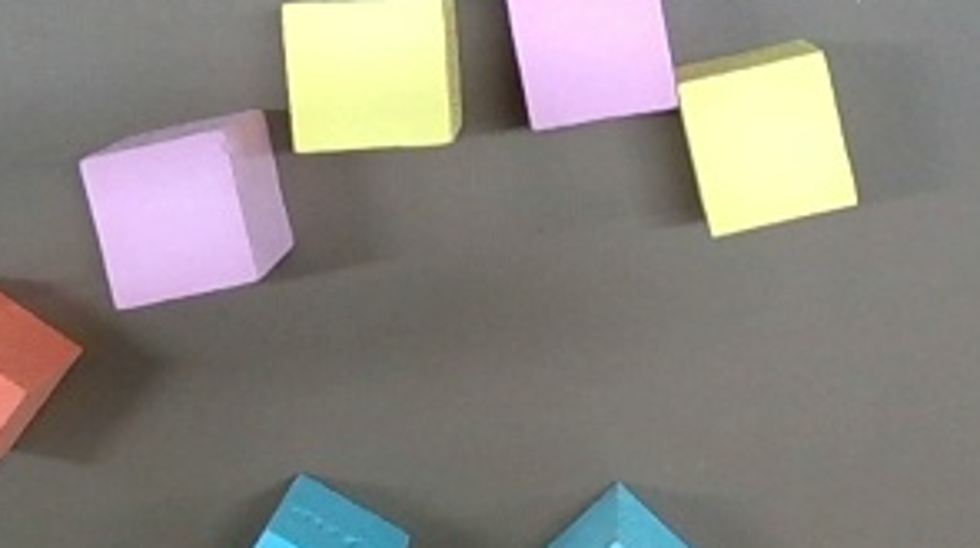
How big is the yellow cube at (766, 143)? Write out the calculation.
Actual size ~ 6.7 cm
Edge pixels: (746, 55), (784, 220)
Size in pixels = sqrt((784 - 746)**2 + (220 - 55)**2) = 169 px
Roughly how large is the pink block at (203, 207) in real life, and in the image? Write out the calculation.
Actual size ~ 7.4 cm
Edge pixels: (98, 231), (279, 190)
Size in pixels = sqrt((279 - 98)**2 + (231 - 190)**2) = 186 px
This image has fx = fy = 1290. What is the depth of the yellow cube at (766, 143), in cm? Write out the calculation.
Depth = focal length * actual size / size in pixels = 1290 * 6.7 / 169 = 51.1 cm
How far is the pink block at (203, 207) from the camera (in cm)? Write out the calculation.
Depth = focal length * actual size / size in pixels = 1290 * 7.4 / 186 = 51.3 cm
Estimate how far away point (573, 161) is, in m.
0.566
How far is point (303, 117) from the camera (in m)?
0.503
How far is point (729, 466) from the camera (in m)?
0.585
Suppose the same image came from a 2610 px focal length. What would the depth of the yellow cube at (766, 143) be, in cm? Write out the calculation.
Depth = focal length * actual size / size in pixels = 2610 * 6.7 / 169 = 103.5 cm
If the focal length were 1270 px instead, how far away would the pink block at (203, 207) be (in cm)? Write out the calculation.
Depth = focal length * actual size / size in pixels = 1270 * 7.4 / 186 = 50.5 cm
